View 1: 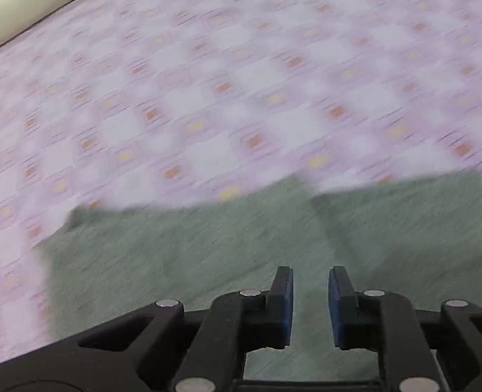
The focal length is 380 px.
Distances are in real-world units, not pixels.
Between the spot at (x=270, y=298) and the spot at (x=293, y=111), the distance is 283 mm.
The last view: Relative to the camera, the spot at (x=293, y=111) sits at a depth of 367 mm.
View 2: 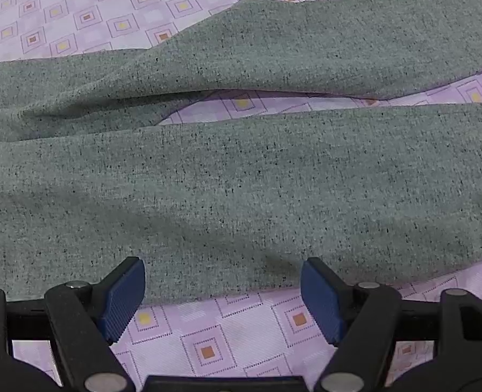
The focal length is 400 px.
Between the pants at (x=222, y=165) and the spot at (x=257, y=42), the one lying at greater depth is the spot at (x=257, y=42).
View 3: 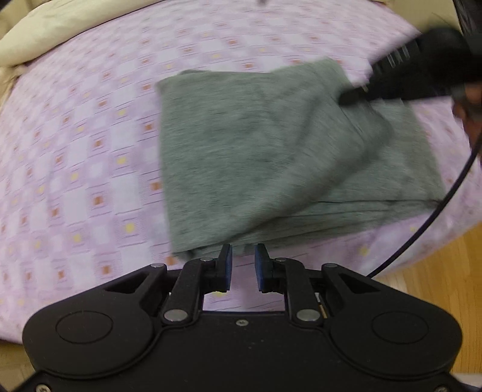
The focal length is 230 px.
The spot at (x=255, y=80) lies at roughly 279 mm from the camera.
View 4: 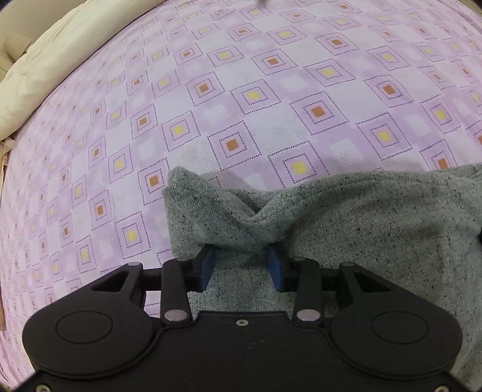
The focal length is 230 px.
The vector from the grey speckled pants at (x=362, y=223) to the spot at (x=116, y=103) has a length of 335 mm.
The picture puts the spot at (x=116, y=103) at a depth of 266 mm.
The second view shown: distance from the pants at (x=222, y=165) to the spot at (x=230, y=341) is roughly 147 mm
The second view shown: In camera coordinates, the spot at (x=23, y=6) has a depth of 470 mm.
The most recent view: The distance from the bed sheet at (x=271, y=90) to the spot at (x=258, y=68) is 40 mm.
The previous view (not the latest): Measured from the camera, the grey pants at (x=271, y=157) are 242 mm away.
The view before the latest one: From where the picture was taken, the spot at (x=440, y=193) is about 247 mm away.
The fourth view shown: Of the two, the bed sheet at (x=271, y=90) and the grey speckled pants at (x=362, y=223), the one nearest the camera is the grey speckled pants.
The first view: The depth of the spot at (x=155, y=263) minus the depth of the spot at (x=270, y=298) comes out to 191 mm.
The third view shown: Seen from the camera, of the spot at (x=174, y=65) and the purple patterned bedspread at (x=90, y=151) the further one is the spot at (x=174, y=65).
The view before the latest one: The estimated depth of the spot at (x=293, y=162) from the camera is 238 mm.
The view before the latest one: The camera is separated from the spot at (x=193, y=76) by 281 mm.
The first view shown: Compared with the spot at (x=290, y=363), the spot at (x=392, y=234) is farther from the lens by 36 mm.
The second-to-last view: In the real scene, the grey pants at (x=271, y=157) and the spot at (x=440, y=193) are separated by 260 mm, point to point.
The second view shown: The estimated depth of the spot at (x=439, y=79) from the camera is 374 mm.
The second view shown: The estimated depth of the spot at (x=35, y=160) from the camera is 352 mm.
